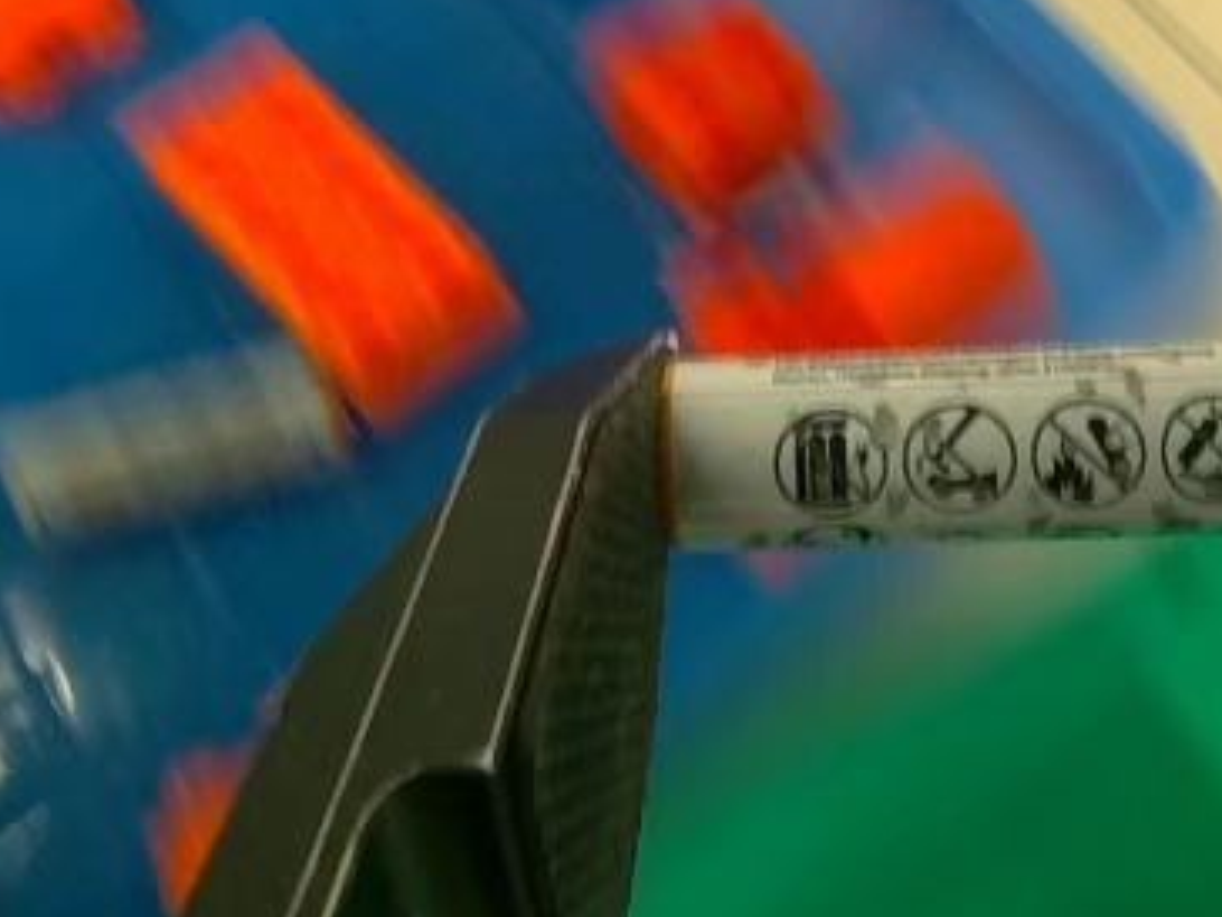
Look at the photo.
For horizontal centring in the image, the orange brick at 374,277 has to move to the right.
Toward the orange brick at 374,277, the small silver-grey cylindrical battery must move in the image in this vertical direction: up.
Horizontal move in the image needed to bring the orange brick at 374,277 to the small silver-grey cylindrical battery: left.
